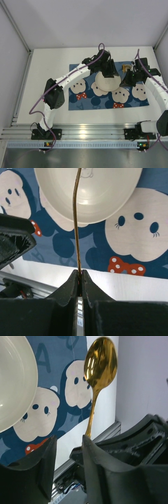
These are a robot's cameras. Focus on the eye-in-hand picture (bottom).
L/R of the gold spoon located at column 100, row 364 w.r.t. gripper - right
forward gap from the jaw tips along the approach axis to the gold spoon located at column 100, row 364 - 7.4 cm
